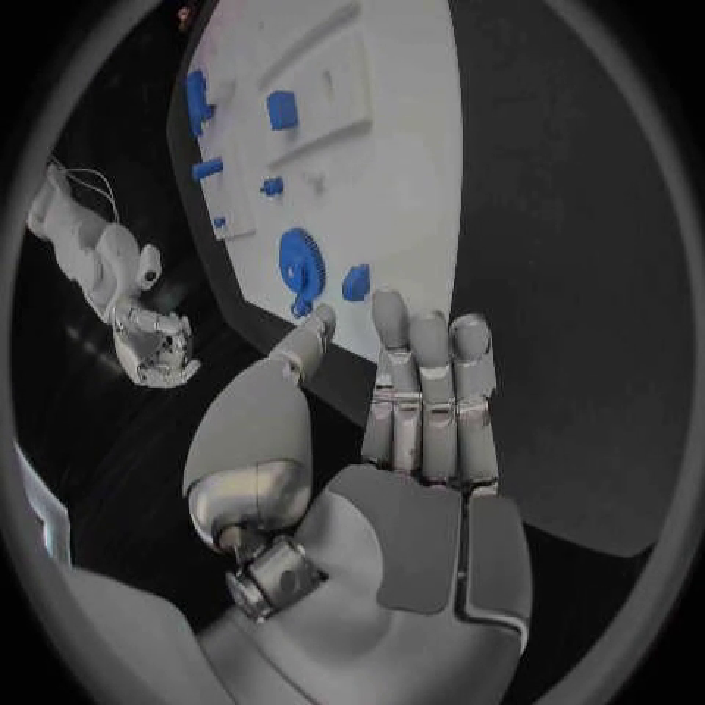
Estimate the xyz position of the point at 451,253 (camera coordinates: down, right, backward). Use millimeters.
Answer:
(-46, 55, -103)

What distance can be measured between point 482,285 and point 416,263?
0.141ft

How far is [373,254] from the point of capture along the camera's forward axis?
0.448ft

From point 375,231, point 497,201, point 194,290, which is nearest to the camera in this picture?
point 497,201

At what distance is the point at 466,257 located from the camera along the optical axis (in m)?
0.102

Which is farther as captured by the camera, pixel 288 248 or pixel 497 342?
pixel 288 248

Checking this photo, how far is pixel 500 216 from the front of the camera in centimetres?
7.9

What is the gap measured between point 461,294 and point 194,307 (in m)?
1.092

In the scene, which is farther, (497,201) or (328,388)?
(328,388)

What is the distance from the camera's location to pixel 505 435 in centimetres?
13.9

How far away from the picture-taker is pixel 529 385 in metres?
0.108

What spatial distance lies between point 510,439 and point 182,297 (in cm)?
112.6

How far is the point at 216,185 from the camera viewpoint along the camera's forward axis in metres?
0.198

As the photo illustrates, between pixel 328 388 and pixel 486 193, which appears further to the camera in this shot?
pixel 328 388

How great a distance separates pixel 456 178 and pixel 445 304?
62 mm

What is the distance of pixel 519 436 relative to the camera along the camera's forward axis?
131mm

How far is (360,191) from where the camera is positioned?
0.117 meters

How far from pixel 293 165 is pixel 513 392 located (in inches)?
8.84

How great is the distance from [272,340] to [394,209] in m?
0.311

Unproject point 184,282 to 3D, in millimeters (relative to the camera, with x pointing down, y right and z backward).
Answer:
(-258, -777, -693)

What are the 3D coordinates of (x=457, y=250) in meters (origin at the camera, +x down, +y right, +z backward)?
(-0.048, 0.059, -0.102)

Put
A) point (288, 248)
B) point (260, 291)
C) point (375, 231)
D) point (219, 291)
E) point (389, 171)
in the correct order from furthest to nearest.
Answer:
1. point (219, 291)
2. point (260, 291)
3. point (288, 248)
4. point (375, 231)
5. point (389, 171)

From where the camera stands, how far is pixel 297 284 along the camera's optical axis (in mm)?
178
